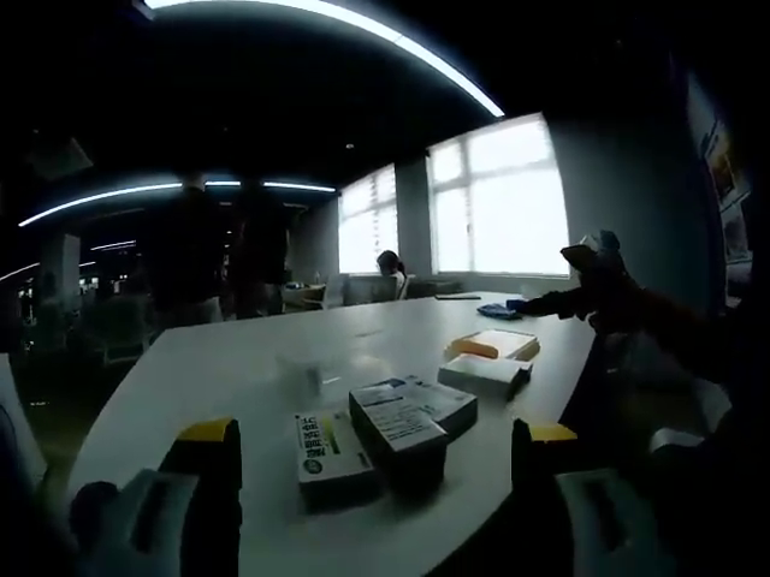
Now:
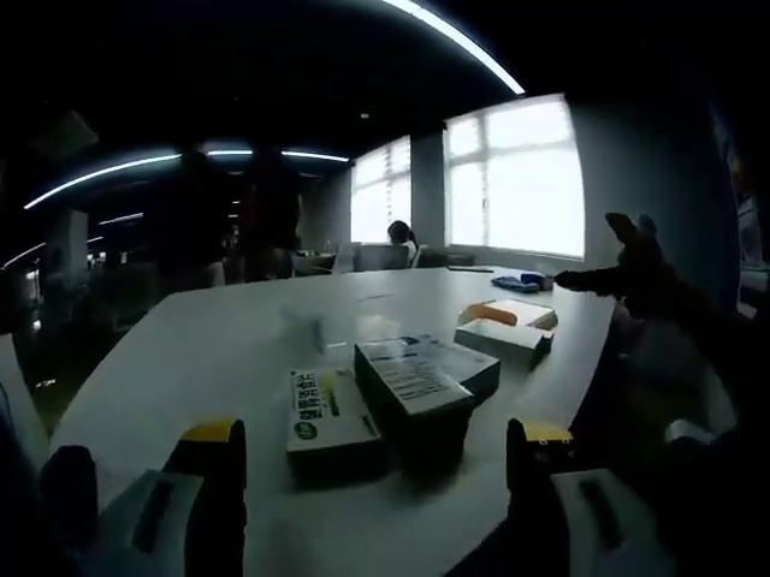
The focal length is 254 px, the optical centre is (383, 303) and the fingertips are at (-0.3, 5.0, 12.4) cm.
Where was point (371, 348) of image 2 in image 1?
[362, 394]
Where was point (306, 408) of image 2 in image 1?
[311, 447]
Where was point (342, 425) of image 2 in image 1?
[342, 461]
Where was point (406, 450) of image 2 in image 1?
[394, 478]
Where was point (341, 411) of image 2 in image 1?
[340, 450]
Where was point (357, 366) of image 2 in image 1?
[352, 410]
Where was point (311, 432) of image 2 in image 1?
[317, 467]
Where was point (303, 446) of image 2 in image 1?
[312, 478]
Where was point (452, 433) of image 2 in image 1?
[433, 463]
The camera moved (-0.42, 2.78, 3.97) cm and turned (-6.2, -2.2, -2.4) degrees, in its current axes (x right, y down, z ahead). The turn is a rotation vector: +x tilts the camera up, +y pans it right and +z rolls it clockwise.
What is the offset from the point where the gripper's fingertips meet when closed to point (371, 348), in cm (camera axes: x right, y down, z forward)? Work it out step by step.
Same point in image 1: (362, 394)
Lens distortion: too large to triangulate
Depth ≈ 24.0 cm
Right of the camera = (x − centre x) × depth ÷ focal length = (371 − 383) × 24.0 ÷ 254 = -1.1 cm
Down from the camera = (y − centre y) × depth ÷ focal length = (348 − 303) × 24.0 ÷ 254 = 4.3 cm
Offset = (right, down, depth) − fingertips = (-1.1, 4.3, 24.0) − (-0.3, 5.0, 12.4) = (-0.8, -0.7, 11.6) cm
Would the fingertips close on that exact spot? no
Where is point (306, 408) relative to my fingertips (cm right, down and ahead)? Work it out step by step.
Same point in image 1: (311, 447)
Lens distortion: too large to triangulate
Depth ≈ 17.5 cm
Right of the camera ≈ -5.8 cm
Down from the camera ≈ 7.9 cm
Offset = (right, down, depth) − fingertips = (-5.8, 7.9, 17.5) − (-0.3, 5.0, 12.4) = (-5.5, 2.9, 5.1) cm
Would the fingertips close on that exact spot? no
